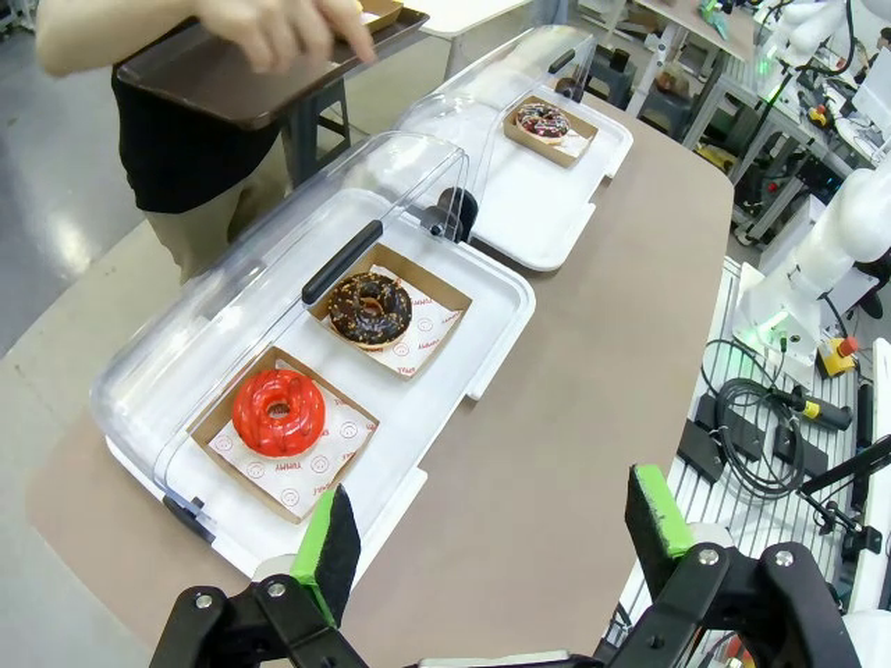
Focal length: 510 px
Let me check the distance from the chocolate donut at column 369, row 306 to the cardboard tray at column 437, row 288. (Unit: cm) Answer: 8.9 cm
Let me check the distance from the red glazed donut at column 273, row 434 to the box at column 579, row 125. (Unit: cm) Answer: 74.6 cm
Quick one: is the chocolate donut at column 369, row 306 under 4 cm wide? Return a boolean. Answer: false
